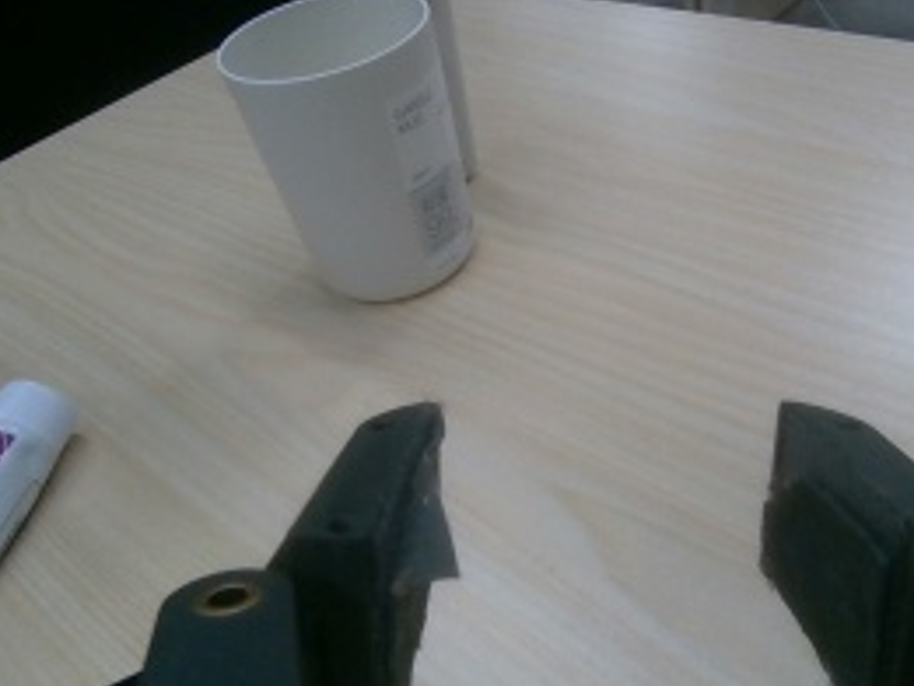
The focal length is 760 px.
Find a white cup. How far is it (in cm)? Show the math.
Position in the image: (386, 183)
Edge pixels: (270, 168), (453, 122)
Apparent size = sqrt((453 - 270)**2 + (168 - 122)**2) = 189 px
Physical size ~ 6.7 cm
Distance = focal length * physical size / apparent size = 760 * 6.7 / 189 = 26.9 cm
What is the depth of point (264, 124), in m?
0.253
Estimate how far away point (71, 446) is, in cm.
28.4
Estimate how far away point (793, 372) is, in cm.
25.6
